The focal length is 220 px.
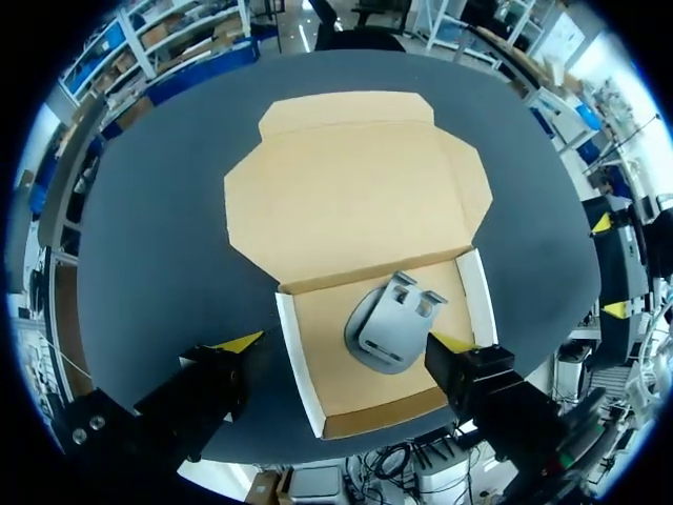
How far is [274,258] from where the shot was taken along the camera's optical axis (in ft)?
0.621

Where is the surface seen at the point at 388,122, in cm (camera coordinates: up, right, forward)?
(15.1, 4.6, 20.7)

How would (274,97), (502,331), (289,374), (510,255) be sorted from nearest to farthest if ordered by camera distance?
(289,374) < (502,331) < (510,255) < (274,97)

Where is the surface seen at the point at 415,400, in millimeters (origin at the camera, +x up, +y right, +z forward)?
(-147, 73, 191)

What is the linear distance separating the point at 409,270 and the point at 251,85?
0.427 metres

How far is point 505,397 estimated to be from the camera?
0.045 meters

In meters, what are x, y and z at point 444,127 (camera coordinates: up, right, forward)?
(0.216, 0.159, 0.288)

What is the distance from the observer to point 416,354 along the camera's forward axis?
206mm

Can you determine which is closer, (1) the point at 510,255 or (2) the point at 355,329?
(2) the point at 355,329

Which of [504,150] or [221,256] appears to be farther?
[504,150]

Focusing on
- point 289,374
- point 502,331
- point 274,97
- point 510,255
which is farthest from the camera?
point 274,97

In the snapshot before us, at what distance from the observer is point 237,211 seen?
0.605 feet

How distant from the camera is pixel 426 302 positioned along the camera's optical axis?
0.214 metres

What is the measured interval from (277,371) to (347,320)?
0.309ft

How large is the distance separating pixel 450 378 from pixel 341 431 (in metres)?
0.153

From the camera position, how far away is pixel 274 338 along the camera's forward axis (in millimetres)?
212

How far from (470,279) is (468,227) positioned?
5.9 centimetres

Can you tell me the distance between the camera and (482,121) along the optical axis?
0.305 m

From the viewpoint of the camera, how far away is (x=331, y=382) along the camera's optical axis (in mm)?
204

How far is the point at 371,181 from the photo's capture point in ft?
0.660

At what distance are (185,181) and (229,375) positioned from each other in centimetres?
30.4

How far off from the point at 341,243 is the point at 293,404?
17.7cm

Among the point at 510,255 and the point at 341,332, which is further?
the point at 510,255
